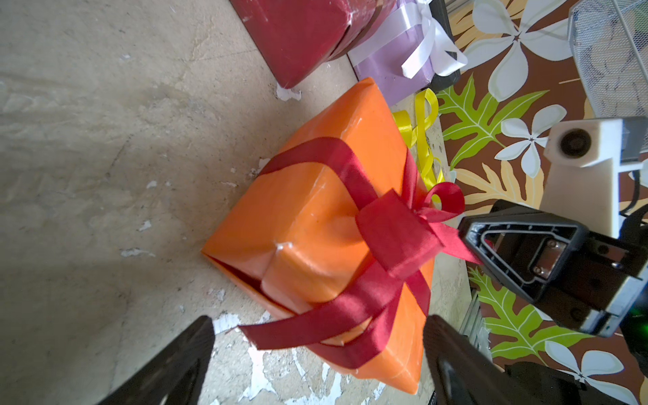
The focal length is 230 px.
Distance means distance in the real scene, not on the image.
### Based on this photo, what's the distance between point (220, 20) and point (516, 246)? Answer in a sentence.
The distance from point (220, 20) to point (516, 246) is 28.6 cm.

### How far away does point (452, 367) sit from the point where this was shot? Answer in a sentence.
Measured from the camera, point (452, 367) is 7.7 cm away.

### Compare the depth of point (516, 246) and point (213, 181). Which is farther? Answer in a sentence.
Looking at point (516, 246) and point (213, 181), the one further back is point (516, 246).

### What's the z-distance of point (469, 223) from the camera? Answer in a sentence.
The range from the camera to point (469, 223) is 17.1 cm.

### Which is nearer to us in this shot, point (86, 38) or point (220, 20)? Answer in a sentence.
Of the two, point (86, 38) and point (220, 20), the one nearest the camera is point (86, 38).

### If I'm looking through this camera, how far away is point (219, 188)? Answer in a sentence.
Along the camera's viewing axis, point (219, 188) is 14.3 cm out.

